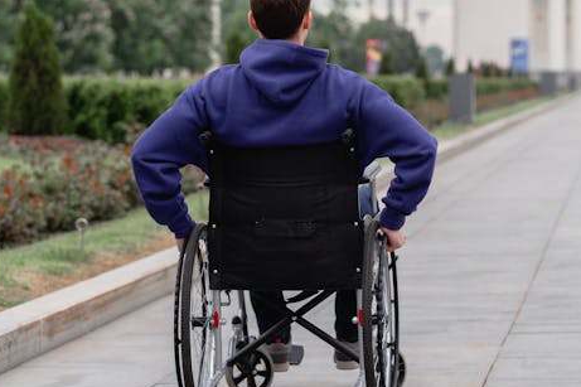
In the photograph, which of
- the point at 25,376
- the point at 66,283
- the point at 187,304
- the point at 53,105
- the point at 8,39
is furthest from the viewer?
the point at 8,39

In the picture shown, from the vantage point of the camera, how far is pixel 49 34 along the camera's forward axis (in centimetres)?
2568

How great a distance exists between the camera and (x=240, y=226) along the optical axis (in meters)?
6.36

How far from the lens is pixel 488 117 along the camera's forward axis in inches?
1721

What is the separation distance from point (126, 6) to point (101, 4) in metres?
6.38

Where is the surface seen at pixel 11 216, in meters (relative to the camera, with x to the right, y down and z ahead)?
(-2.24, 0.18, 13.73)

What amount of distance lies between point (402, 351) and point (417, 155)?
2327 millimetres

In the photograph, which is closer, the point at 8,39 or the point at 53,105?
the point at 53,105

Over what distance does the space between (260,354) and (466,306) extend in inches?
127

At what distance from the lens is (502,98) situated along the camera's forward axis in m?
58.6

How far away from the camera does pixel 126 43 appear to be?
6960cm

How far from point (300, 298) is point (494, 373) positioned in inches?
54.1

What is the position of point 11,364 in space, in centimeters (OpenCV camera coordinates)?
(-132, 81, 810)

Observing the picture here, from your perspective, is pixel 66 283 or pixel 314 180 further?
pixel 66 283

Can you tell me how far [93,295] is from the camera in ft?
30.9

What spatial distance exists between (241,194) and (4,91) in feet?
69.9

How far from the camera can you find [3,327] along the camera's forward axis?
8.15 meters

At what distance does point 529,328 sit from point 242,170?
320 centimetres

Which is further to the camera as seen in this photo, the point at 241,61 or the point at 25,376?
the point at 25,376

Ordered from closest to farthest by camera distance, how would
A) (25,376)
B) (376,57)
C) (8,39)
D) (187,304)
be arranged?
(187,304) → (25,376) → (8,39) → (376,57)

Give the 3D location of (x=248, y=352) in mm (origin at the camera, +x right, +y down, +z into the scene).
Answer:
(-165, 631, 6757)

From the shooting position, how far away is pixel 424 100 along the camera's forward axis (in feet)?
123

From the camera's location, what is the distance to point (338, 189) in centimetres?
627
